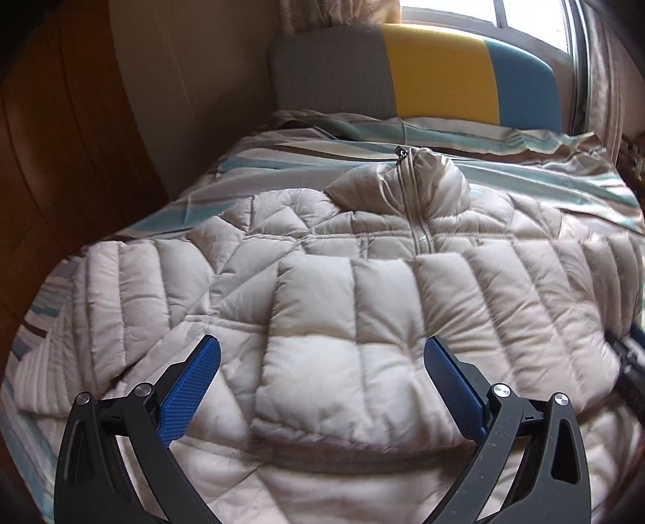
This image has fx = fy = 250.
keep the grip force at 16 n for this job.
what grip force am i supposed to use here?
16 n
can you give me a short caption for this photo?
robot grippers over a puffer jacket
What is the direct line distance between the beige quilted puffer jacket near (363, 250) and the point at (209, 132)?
124.6 centimeters
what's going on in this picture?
a shiny, pale quilted jacket is laid out on a bed with striped bedding, with black and blue gripper fingers in front of it.
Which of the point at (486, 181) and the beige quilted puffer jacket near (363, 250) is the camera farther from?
the point at (486, 181)
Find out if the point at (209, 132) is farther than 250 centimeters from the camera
no
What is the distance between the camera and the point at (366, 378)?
12.2 centimeters
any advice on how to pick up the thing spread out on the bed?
pinch a fold of the quilted fabric gently and lift slowly so it doesn't snag or tear.
